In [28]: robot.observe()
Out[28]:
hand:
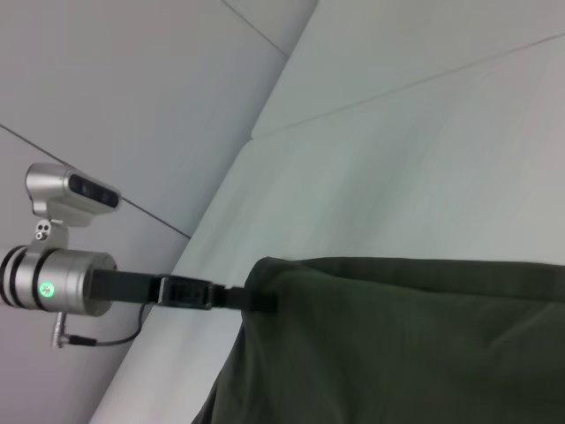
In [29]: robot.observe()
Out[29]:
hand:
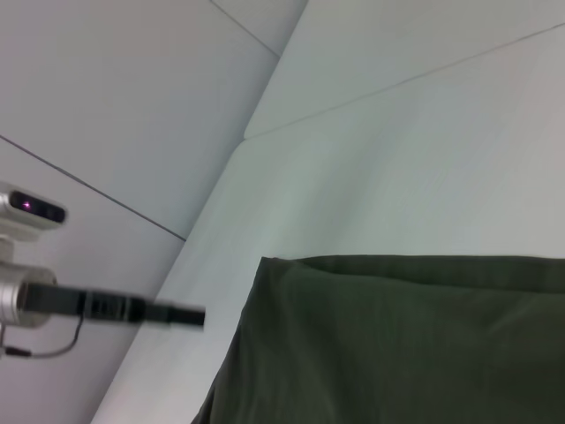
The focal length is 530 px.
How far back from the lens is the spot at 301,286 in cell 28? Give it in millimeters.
502mm
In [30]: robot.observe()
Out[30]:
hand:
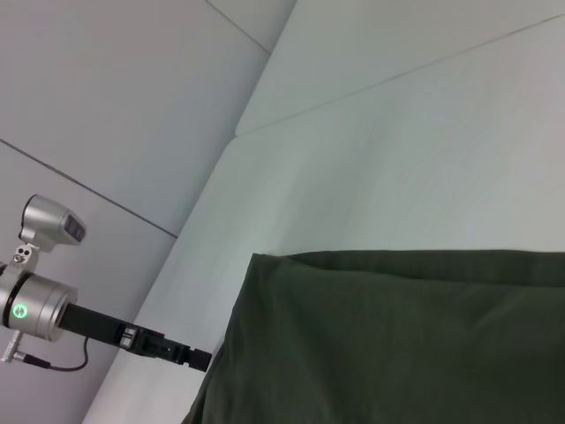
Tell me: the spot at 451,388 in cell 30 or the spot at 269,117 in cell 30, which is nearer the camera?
the spot at 451,388 in cell 30
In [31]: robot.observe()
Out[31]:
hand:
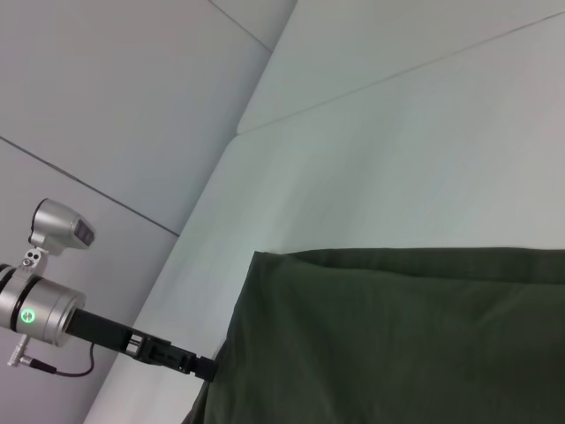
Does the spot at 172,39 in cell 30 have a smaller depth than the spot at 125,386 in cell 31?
no
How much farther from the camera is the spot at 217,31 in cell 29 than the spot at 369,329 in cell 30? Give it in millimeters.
553mm
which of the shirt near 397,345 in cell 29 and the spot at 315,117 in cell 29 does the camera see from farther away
the spot at 315,117 in cell 29
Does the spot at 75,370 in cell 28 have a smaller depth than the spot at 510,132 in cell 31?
no
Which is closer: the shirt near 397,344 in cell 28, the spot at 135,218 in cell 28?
the shirt near 397,344 in cell 28
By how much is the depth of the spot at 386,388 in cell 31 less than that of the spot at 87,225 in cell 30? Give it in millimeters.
488mm
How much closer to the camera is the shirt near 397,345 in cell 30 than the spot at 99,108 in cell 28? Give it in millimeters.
477mm
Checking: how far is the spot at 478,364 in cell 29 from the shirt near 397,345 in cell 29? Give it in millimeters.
66mm
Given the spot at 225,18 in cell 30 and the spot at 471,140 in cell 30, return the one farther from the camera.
the spot at 225,18 in cell 30
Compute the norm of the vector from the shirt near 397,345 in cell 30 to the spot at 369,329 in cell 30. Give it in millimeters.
33mm
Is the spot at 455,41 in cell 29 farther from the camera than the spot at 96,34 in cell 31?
no
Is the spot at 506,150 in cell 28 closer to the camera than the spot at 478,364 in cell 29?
no
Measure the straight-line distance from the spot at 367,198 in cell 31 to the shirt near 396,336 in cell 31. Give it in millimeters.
162mm
